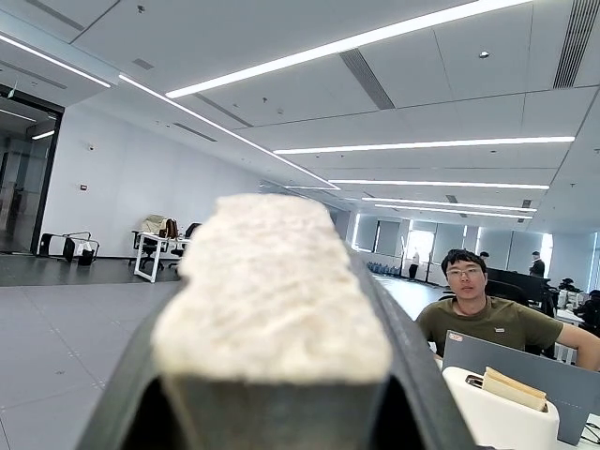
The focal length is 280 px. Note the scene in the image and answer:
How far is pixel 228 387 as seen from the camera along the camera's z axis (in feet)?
0.175

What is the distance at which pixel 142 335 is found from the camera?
0.061 meters

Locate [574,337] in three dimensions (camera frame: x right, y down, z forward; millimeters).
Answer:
(1058, 384, 1074)

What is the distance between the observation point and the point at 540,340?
1120 mm

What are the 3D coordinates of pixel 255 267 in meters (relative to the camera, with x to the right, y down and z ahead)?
(-0.010, 0.008, 0.069)

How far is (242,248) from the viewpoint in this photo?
0.073 meters

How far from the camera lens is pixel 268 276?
68 millimetres

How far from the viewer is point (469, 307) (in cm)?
122.5

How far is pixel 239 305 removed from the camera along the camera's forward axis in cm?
6.2

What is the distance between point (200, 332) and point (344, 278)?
0.035m

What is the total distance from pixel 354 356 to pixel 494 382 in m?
0.850

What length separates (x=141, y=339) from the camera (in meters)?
0.061

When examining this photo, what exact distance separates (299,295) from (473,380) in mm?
886

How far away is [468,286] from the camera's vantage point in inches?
47.16

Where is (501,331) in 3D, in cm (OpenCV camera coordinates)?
(83.2, 38.7, 115.8)

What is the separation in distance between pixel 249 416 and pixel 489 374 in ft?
2.860

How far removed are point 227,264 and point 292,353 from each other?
2.7 cm
